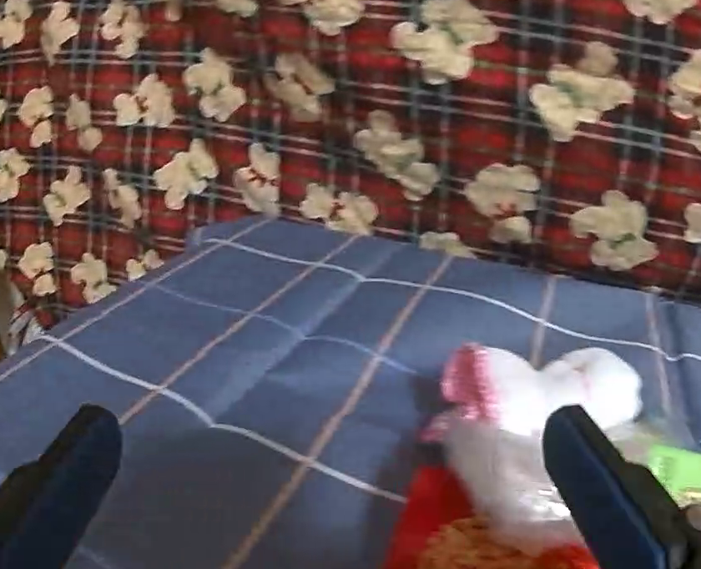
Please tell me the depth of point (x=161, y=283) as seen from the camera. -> Somewhere near 355 mm.
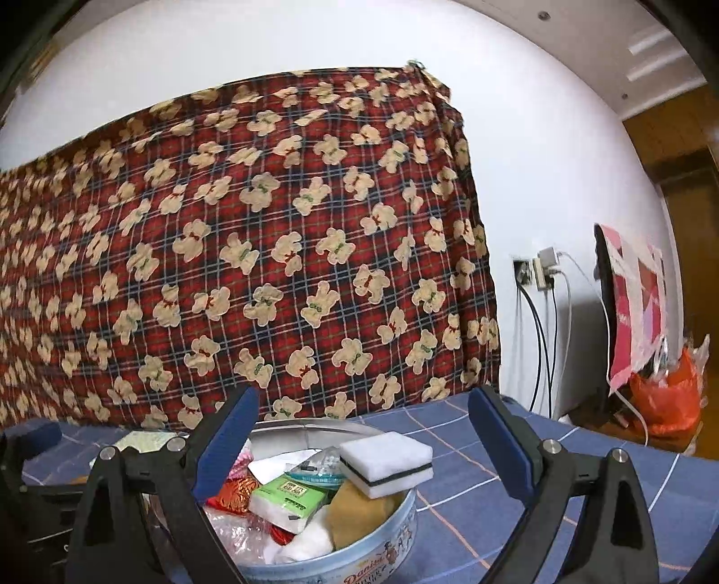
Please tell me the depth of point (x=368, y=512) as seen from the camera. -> Somewhere near 147 mm.
